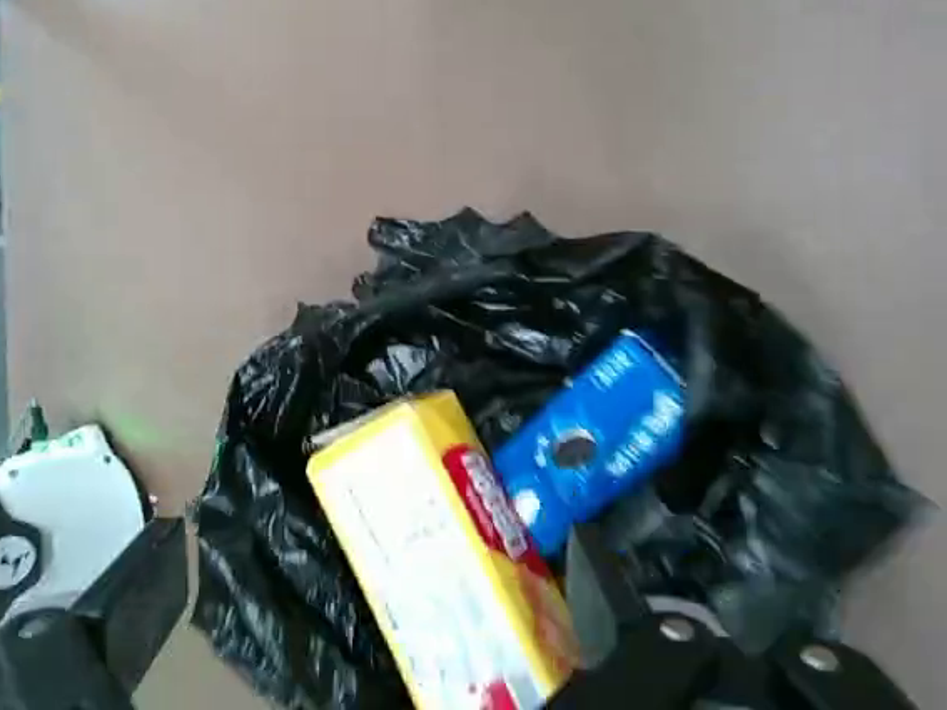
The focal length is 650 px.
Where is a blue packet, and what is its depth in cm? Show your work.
Position in the image: (597, 435)
Endpoints: (518, 512), (674, 369)
Size in the image = sqrt((674 - 518)**2 + (512 - 369)**2) = 212 px
Actual size ~ 10.6 cm
Depth = focal length * actual size / size in the image = 650 * 10.6 / 212 = 32.5 cm
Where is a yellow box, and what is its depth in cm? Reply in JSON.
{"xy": [436, 558], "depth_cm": 32.1}
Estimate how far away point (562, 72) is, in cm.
39.0
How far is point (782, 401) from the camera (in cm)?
25.6
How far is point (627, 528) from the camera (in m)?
0.27
